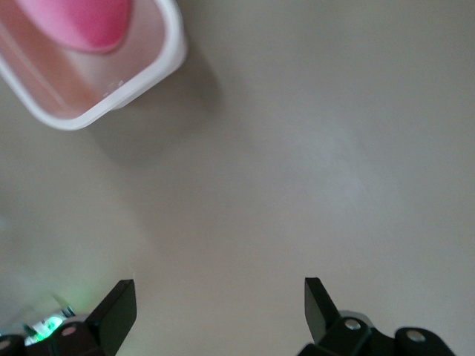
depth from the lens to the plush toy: 415 millimeters.
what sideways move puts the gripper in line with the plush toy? Approximately 200 millimeters to the left.
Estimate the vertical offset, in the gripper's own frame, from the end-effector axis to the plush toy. Looks like 252 millimeters up.
